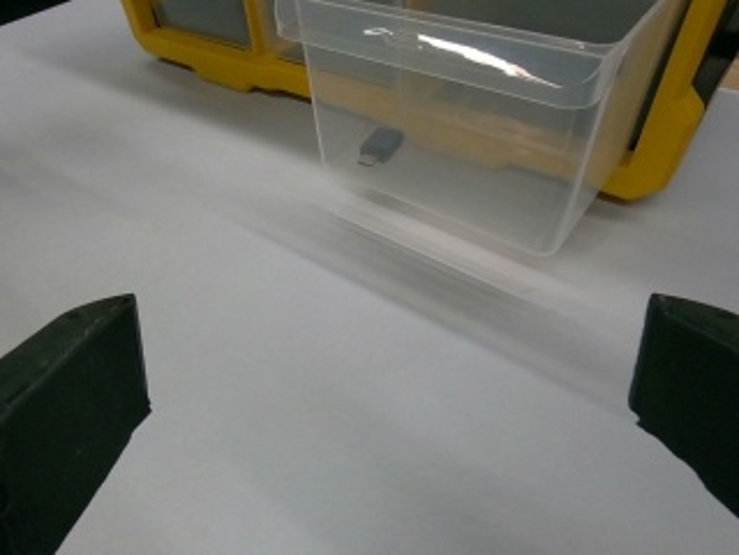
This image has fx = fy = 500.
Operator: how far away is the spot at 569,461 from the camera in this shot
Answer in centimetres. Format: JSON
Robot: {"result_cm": 16.0}
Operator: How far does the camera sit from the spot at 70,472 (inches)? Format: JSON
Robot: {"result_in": 2.3}
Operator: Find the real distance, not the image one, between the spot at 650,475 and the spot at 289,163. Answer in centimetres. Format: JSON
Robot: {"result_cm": 22.3}
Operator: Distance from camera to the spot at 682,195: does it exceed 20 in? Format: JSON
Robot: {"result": false}
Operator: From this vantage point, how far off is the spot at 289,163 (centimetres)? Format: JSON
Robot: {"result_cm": 28.6}
